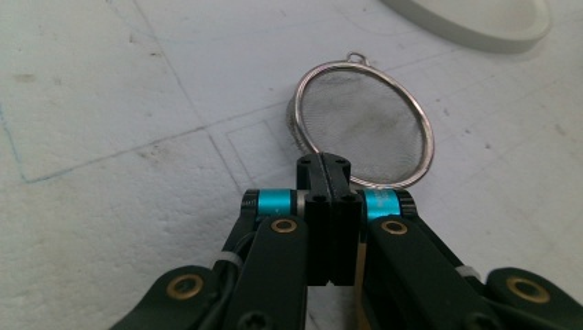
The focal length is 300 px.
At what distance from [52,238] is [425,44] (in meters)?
0.236

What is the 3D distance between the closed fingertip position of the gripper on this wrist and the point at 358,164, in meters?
0.034

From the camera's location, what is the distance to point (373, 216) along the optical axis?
79 mm

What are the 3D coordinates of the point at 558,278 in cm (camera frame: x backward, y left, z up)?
(-14.1, -12.7, -5.4)

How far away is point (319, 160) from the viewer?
0.095 m

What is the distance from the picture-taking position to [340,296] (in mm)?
110

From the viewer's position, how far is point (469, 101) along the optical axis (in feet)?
0.634

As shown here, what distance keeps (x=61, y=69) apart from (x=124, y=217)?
0.246 ft

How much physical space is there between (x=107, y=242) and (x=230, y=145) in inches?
2.29

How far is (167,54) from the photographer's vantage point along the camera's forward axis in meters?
0.146

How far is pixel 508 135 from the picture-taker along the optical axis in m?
0.186

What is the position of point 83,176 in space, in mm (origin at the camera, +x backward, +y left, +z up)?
(-107, 76, -4)

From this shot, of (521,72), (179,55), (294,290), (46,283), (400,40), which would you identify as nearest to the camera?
(294,290)

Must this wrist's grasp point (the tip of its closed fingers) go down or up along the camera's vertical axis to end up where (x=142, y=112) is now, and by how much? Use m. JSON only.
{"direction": "up", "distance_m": 0.030}

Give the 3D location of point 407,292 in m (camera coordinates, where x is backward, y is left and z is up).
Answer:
(-0.053, -0.021, -0.023)

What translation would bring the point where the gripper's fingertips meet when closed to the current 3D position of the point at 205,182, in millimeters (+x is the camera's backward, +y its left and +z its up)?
(-5, 44, 1)

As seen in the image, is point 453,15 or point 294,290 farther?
point 453,15

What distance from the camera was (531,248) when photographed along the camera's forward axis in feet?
0.478

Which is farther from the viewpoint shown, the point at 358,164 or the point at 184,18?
the point at 184,18

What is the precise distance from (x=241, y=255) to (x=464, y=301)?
0.045 metres

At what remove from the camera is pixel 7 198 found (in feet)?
0.321

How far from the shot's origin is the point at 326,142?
5.68 inches

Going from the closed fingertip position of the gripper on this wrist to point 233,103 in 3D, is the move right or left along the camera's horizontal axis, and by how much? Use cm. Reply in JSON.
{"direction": "left", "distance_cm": 3.7}

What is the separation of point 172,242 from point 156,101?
64mm

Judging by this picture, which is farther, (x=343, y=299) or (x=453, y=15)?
(x=453, y=15)

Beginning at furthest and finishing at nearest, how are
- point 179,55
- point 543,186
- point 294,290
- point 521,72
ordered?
point 521,72 > point 543,186 > point 179,55 > point 294,290
